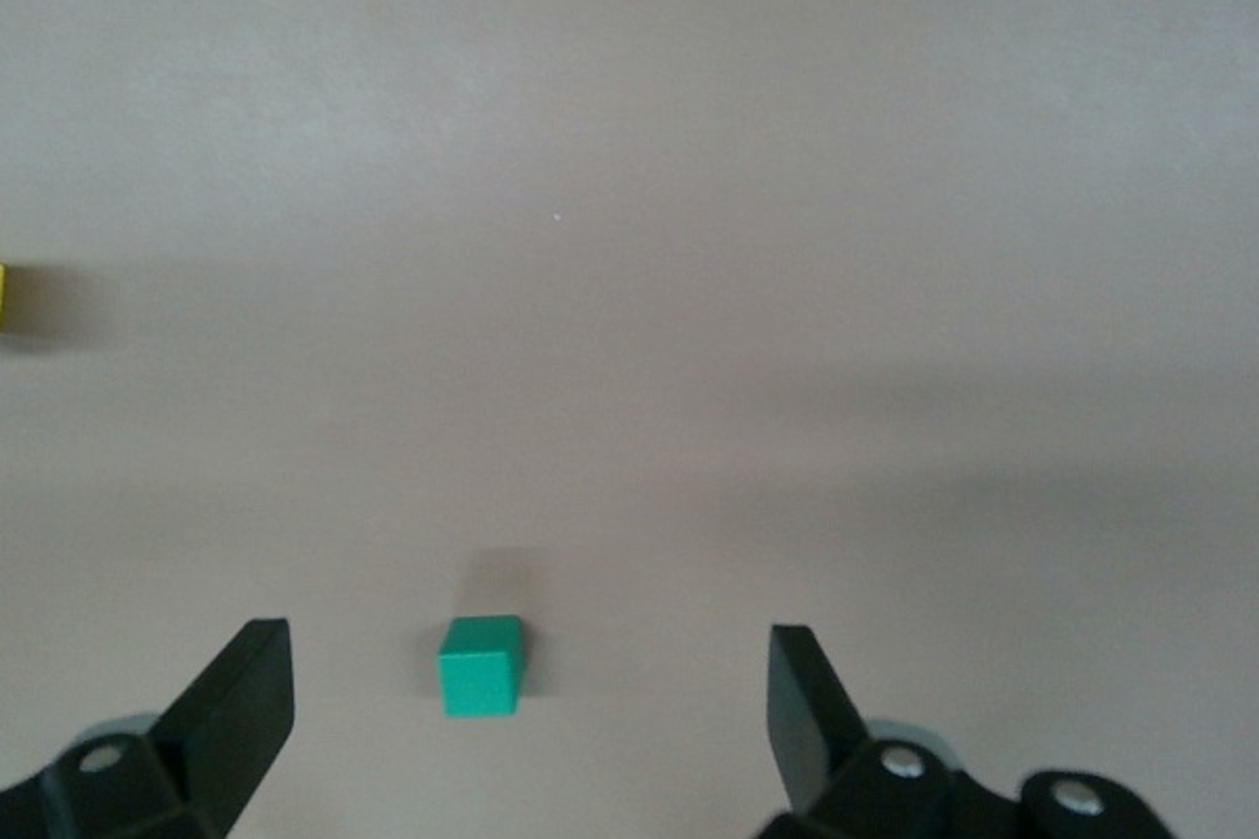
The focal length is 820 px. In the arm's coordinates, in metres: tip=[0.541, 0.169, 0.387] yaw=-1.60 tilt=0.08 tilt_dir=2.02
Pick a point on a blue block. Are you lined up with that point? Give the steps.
Blue block: pixel (483, 659)
Spot straight below the gripper: (610, 349)
Error right in the image ≈ -0.085 m
Error up in the image ≈ -0.200 m
Image right, in the arm's axes = (cos(yaw), sin(yaw)) = (cos(-1.60), sin(-1.60)) = (-0.029, -1.000)
Image up, in the arm's axes = (-sin(yaw), cos(yaw)) = (1.000, -0.029)
Move = error right × image right + error up × image up = -0.085 × (-0.029, -1.000) + (-0.200) × (1.000, -0.029) = (-0.198, 0.091) m
Target = tip + move = (0.541, 0.169) + (-0.198, 0.091) = (0.343, 0.260) m
Distance to move = √((-0.198)² + 0.091²) = 0.218 m
Lined up (within 0.02 m)? 0.218 ≥ 0.02, so no
